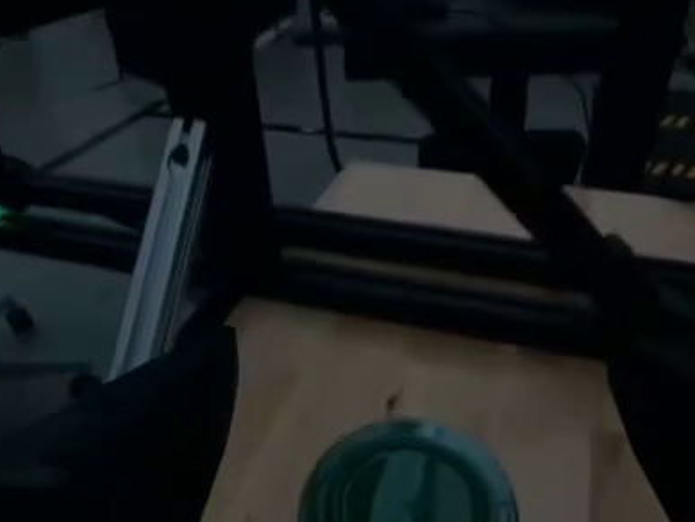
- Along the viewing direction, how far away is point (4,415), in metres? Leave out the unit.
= 1.347
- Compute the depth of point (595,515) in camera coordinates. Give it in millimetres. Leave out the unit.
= 222
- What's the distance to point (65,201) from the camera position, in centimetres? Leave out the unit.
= 42.3
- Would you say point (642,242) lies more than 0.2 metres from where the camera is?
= Yes
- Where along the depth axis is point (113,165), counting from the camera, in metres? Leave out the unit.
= 2.418
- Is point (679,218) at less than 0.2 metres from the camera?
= No
